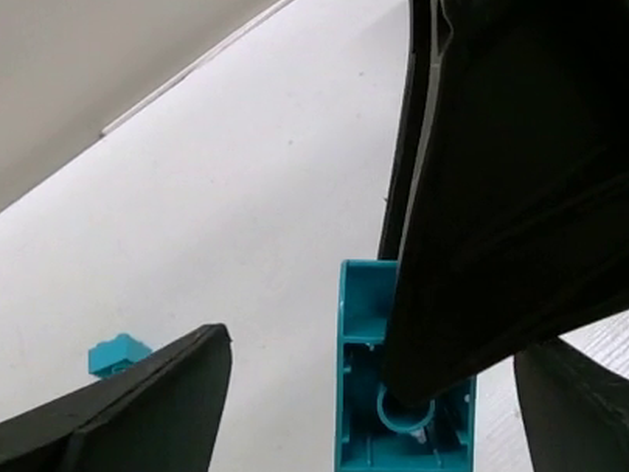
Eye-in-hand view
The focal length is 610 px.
Input: how far away is the spot at x=199, y=90 from the camera in this shot
A) 27.6 cm
B) 41.1 cm
C) 61.1 cm
Output: C
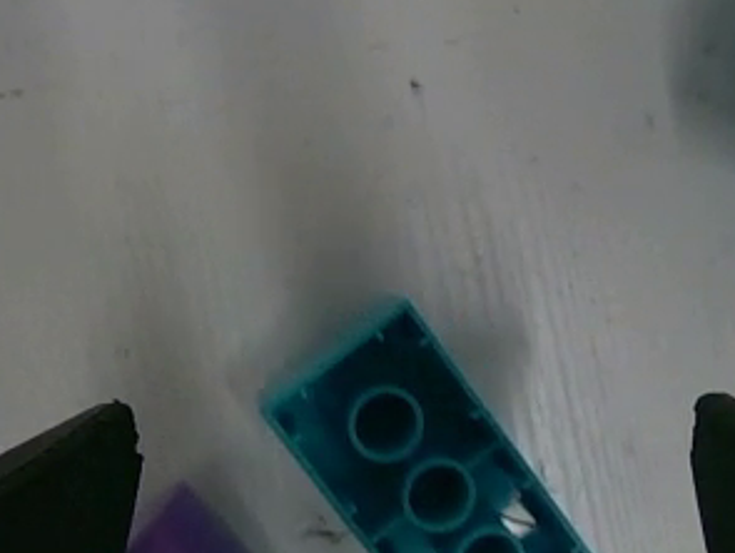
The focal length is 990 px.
Input: how far away is the spot at x=708, y=432 from the camera in this shot
A) 13.6 cm
B) 28.0 cm
C) 57.8 cm
Output: A
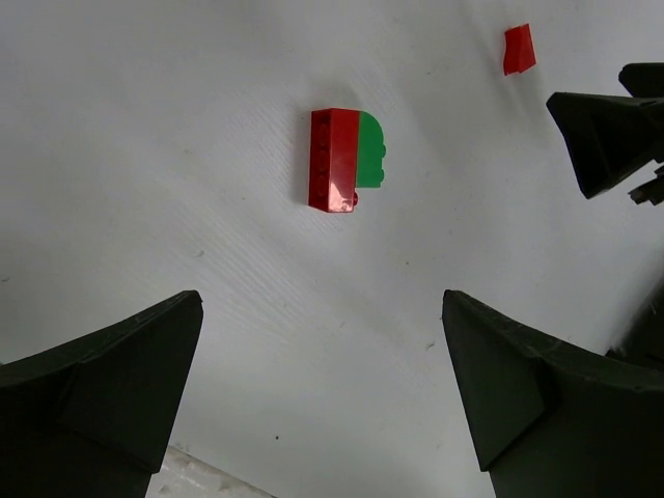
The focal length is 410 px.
Input: how far away is the spot at x=251, y=261 from the camera in this shot
A) 27.4 cm
B) 60.1 cm
Output: A
